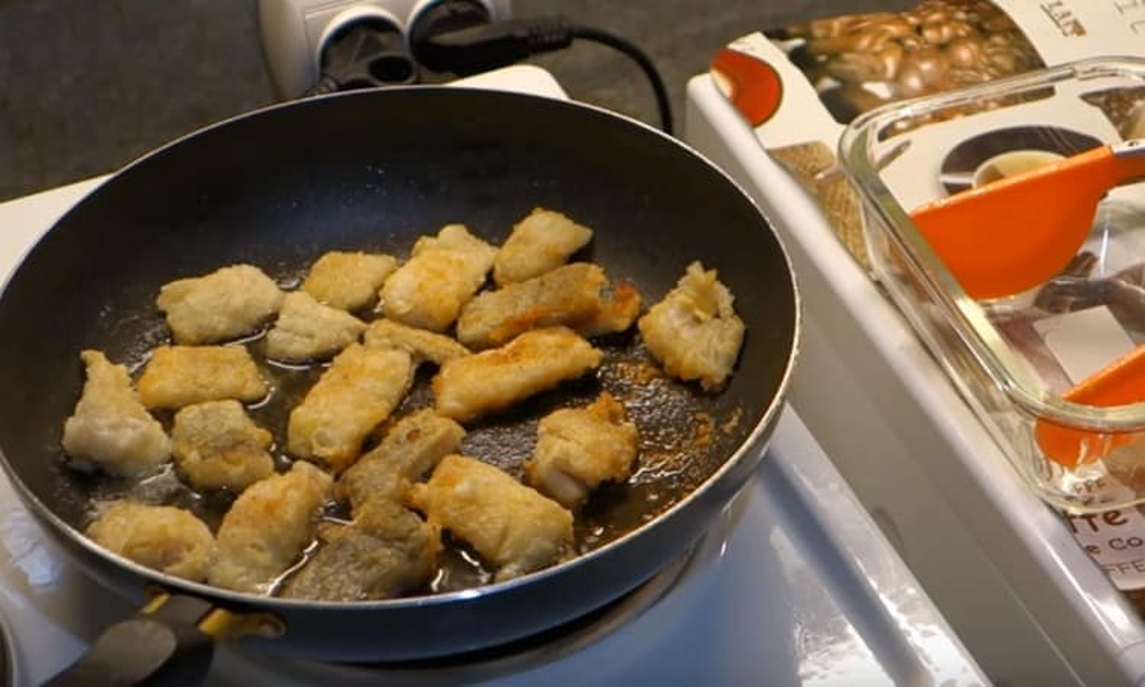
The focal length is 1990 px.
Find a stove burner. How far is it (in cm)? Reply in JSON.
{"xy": [481, 660], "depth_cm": 62.6}
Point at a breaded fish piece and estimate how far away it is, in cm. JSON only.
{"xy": [547, 307], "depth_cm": 71.3}
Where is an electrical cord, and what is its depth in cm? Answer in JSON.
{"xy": [522, 46], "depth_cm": 85.5}
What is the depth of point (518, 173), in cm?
76.5
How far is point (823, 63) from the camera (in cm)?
80.1
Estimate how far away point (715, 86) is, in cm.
79.7
